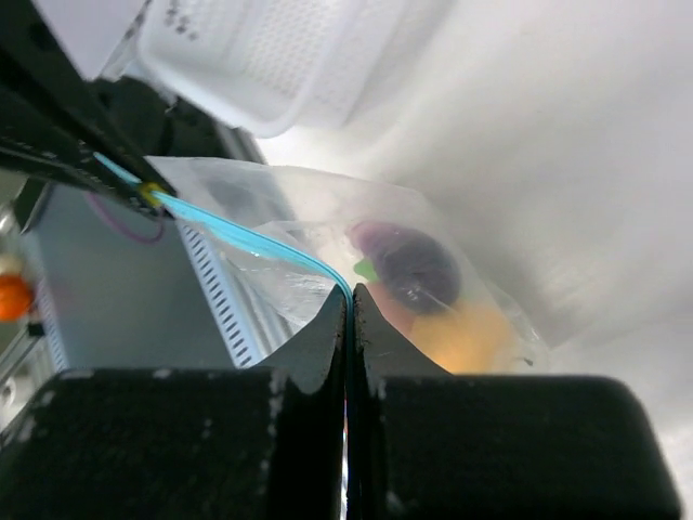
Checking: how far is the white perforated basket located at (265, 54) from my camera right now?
~49.5 cm.

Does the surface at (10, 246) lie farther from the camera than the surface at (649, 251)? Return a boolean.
True

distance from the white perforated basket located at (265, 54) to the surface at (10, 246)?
~68.8 cm.

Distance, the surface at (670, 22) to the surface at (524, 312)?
~22.6 cm.

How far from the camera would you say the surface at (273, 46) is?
~48.8 cm.

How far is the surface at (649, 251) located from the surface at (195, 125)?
~47.1 cm.

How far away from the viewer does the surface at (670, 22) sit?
~29.1 cm.

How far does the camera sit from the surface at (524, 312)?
~32.5 cm.

